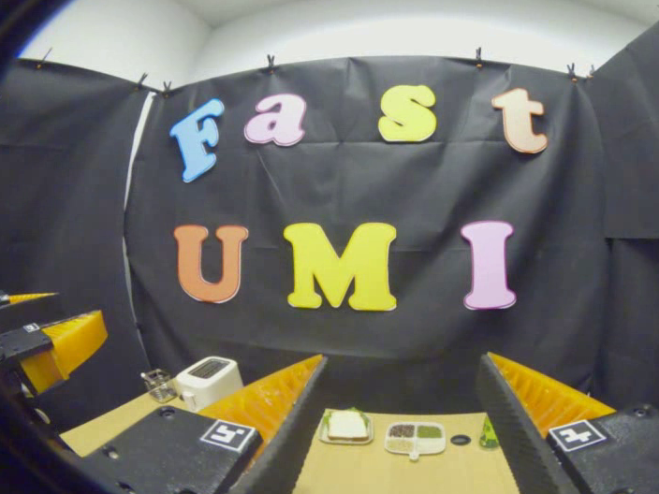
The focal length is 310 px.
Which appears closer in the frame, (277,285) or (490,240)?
(490,240)

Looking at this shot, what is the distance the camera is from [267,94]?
40.74 inches

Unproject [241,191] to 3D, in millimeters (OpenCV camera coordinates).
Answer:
(-317, -216, 1020)

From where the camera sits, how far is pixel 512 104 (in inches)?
31.64

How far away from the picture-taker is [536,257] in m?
0.786

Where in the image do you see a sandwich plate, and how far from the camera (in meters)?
[346, 427], 0.683 meters

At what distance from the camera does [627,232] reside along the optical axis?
566mm

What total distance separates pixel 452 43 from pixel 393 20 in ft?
1.062

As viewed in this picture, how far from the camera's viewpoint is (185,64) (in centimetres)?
124.3

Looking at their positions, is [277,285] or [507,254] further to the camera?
[277,285]

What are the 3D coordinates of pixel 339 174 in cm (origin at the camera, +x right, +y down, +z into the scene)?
(2.6, -26.9, 96.6)

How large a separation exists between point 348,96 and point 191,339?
3.836 ft

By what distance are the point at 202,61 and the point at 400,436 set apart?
6.524 feet

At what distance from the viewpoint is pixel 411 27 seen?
3.104 feet

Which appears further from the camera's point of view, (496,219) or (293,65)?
(293,65)

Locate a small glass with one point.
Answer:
(156, 385)

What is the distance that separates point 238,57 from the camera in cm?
115.0

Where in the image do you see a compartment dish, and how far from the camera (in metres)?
[416,436], 0.632 metres

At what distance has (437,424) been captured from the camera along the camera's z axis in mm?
671

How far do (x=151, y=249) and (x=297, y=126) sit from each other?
807 mm

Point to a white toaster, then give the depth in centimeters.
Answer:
(209, 379), 73.7 centimeters
